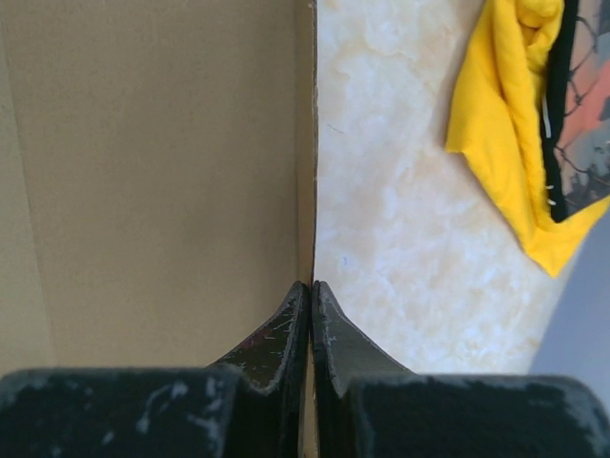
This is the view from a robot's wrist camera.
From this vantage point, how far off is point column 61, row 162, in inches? I'd say 8 inches.
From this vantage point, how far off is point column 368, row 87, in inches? I'd say 11 inches.
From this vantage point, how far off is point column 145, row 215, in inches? I'd say 9 inches.
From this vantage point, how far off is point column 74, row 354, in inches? I'd say 9 inches.
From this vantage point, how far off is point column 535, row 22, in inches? I'd say 11 inches.
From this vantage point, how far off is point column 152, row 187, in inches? I'd say 9 inches.
